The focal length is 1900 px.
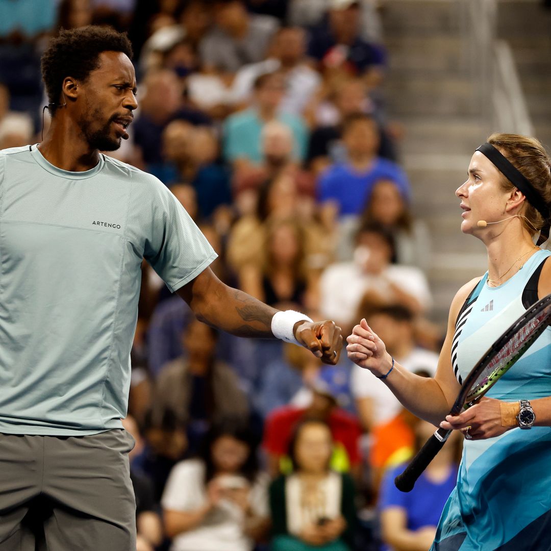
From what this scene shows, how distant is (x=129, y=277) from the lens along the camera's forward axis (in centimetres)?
569

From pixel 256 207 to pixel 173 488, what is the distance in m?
3.62

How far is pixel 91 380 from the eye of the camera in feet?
17.9

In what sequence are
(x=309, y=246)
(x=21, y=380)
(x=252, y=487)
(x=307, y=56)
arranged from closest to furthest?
(x=21, y=380)
(x=252, y=487)
(x=309, y=246)
(x=307, y=56)

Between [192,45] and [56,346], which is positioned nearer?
[56,346]

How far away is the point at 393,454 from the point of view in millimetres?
12055

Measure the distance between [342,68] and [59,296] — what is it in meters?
13.9

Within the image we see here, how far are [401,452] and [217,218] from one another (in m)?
4.56

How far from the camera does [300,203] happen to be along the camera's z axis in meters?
15.4

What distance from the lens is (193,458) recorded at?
40.6ft

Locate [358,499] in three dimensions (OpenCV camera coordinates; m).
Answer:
(0.54, 1.47, 12.43)

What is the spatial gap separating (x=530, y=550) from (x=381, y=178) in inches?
386

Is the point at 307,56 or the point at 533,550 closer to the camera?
the point at 533,550

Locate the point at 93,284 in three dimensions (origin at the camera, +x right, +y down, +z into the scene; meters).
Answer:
(-0.53, 0.03, 5.52)

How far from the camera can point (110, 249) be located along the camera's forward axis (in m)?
5.60

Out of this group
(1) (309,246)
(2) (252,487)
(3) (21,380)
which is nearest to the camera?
(3) (21,380)

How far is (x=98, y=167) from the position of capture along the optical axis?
586 cm

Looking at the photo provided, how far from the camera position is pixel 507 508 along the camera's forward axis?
5.85 m

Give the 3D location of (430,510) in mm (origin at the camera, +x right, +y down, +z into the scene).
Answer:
(925, 1406, 11359)

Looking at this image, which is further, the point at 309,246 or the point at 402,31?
the point at 402,31

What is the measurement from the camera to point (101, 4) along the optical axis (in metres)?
19.8

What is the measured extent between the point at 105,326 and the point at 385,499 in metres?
6.14

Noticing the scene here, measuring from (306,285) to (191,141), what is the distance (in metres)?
2.84
